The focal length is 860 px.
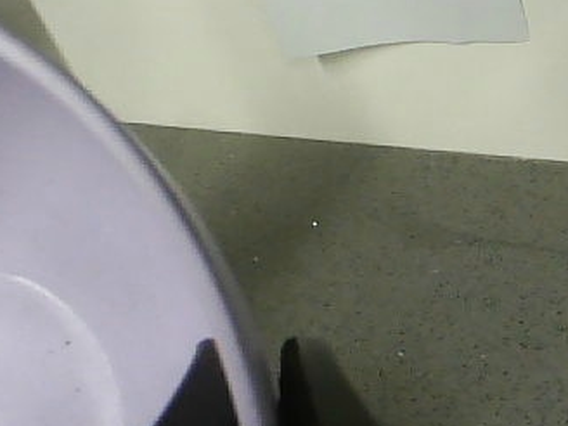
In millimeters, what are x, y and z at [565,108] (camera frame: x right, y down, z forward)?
(206, -76, 630)

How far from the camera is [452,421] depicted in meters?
0.53

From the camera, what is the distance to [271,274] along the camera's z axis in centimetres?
70.5

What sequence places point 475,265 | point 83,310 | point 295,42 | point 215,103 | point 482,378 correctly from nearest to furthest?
1. point 83,310
2. point 482,378
3. point 475,265
4. point 295,42
5. point 215,103

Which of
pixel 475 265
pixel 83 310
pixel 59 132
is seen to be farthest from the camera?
pixel 475 265

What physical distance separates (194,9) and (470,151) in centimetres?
28.5

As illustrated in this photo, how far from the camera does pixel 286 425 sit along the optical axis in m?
0.10

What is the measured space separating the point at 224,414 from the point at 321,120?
2.361 feet

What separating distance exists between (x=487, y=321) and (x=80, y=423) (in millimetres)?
462

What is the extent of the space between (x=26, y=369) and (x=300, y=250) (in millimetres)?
560

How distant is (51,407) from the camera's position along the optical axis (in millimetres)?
157

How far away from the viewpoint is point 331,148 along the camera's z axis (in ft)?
2.65

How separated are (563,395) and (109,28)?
23.51 inches

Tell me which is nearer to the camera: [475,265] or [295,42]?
[475,265]

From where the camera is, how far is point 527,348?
0.55 metres

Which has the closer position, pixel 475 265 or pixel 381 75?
pixel 475 265

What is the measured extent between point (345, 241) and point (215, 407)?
60.8cm

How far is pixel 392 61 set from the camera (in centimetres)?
69.4

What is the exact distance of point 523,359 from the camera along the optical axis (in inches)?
21.55

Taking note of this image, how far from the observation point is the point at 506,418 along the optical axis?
0.52 m

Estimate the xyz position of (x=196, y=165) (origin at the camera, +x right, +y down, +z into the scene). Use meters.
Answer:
(-0.091, -0.047, 0.880)

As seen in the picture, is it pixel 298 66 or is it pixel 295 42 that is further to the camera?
pixel 298 66

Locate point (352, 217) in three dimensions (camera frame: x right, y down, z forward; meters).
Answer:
(0.058, 0.006, 0.719)
